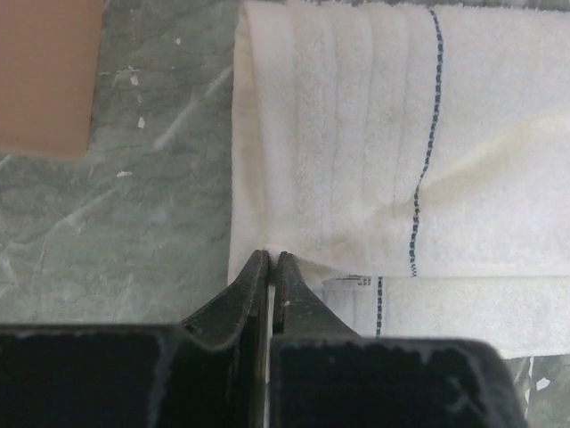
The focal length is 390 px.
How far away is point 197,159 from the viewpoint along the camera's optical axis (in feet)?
0.51

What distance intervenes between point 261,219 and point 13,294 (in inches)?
3.84

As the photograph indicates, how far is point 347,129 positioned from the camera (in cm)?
15.3

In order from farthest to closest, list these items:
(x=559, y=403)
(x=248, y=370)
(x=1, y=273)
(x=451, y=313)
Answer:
(x=559, y=403) → (x=451, y=313) → (x=1, y=273) → (x=248, y=370)

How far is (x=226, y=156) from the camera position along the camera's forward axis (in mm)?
157

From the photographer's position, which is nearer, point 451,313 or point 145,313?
point 145,313

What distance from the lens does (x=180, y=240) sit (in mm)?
156

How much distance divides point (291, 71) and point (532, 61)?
0.344 feet

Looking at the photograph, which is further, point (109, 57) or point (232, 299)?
point (109, 57)

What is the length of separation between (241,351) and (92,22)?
128 millimetres

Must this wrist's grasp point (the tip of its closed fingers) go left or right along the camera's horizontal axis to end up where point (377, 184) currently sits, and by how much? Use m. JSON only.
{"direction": "right", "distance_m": 0.042}

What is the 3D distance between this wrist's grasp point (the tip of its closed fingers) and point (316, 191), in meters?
0.03

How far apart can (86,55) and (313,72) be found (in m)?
0.08

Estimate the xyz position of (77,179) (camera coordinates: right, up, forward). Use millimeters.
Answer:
(-78, 13, 146)

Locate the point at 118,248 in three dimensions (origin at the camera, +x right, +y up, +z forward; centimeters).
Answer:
(-6.5, -1.3, 15.1)

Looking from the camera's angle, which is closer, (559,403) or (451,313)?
(451,313)

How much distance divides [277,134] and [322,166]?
22mm

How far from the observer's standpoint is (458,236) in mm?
168

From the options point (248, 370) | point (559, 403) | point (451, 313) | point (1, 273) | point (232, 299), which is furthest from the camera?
point (559, 403)

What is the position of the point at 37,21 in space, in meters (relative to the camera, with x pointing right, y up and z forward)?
(-0.059, 0.046, 0.092)

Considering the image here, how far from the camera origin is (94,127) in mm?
146

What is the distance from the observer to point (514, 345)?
19.0 centimetres

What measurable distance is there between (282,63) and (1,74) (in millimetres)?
93

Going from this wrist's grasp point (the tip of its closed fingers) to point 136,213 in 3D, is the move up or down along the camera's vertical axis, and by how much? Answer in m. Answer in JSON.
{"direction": "up", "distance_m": 0.019}

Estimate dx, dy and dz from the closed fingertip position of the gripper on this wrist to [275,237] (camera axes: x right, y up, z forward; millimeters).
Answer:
(0, 9, 8)

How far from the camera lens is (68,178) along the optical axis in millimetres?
146

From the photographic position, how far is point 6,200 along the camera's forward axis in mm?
142
